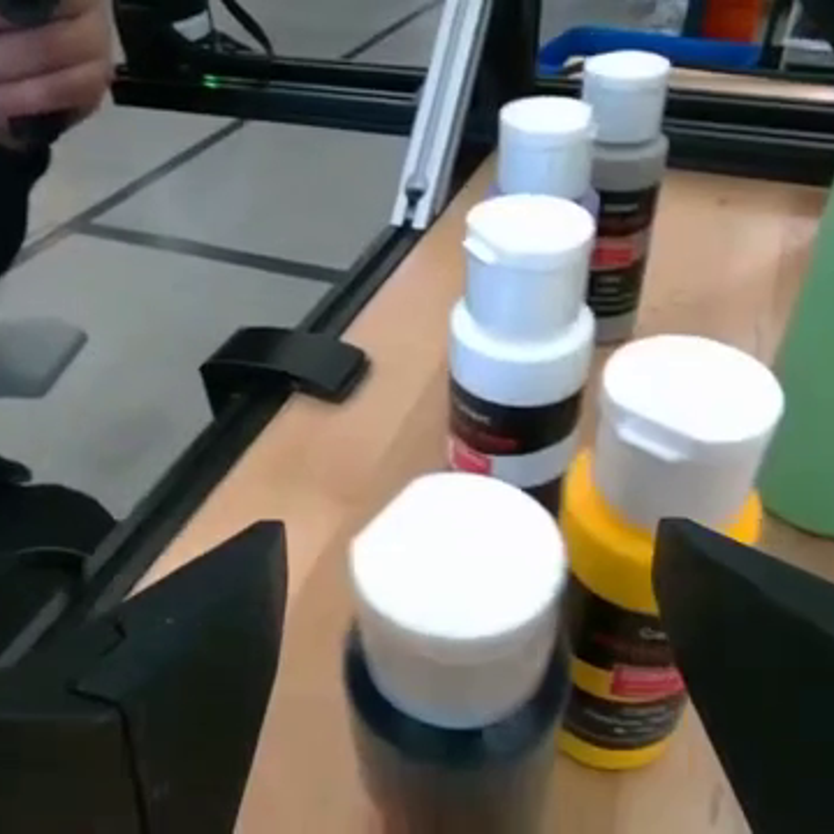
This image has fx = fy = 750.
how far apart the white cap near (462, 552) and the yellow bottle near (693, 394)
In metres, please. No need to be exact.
0.05 m
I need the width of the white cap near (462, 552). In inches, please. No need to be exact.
1 in
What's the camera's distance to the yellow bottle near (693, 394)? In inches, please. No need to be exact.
5 in
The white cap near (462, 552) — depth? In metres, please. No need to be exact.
0.09 m
